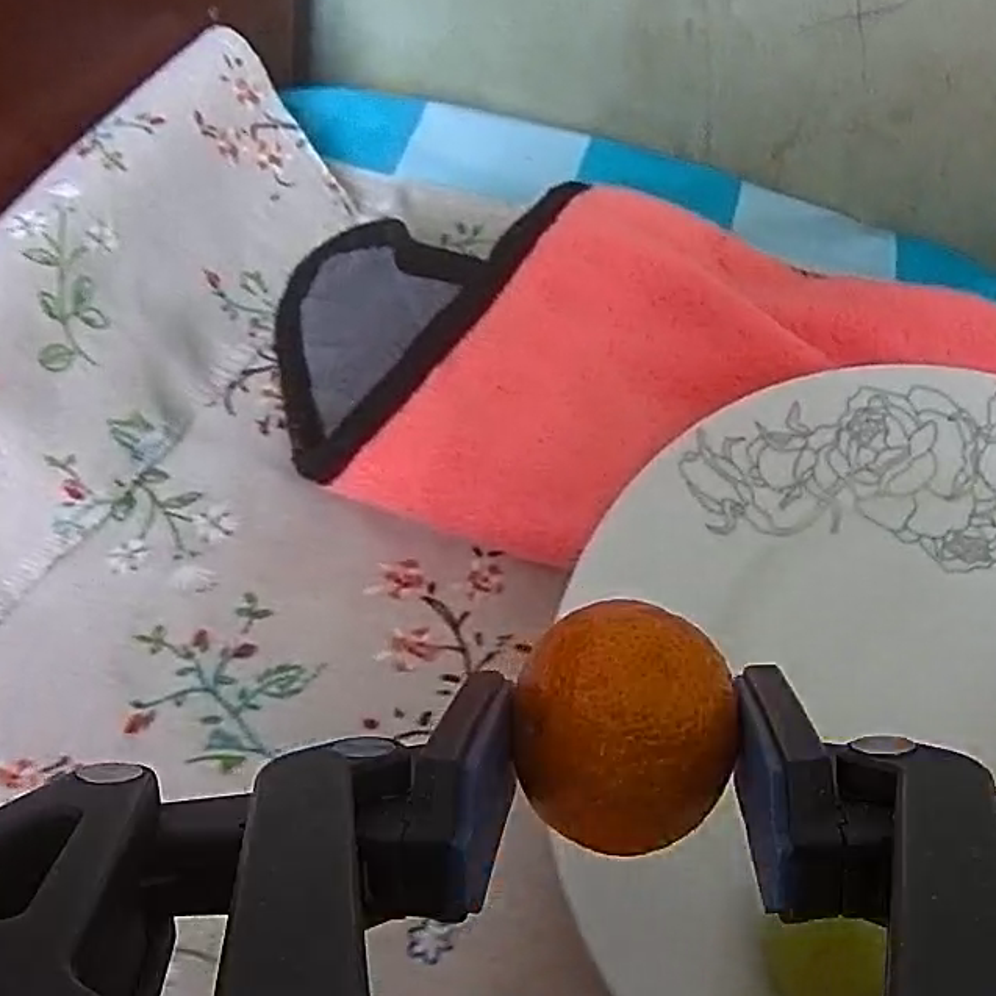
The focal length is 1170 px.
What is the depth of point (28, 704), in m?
0.215
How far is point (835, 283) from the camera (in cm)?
32.4
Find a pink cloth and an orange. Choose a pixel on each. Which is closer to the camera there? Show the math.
Pink cloth: pixel (635, 319), depth ≈ 28.0 cm
Orange: pixel (627, 701), depth ≈ 13.2 cm
Comparison: 13.2 < 28.0
Closer to the camera: orange
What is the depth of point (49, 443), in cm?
24.4
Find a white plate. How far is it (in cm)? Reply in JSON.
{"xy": [923, 538], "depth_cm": 26.9}
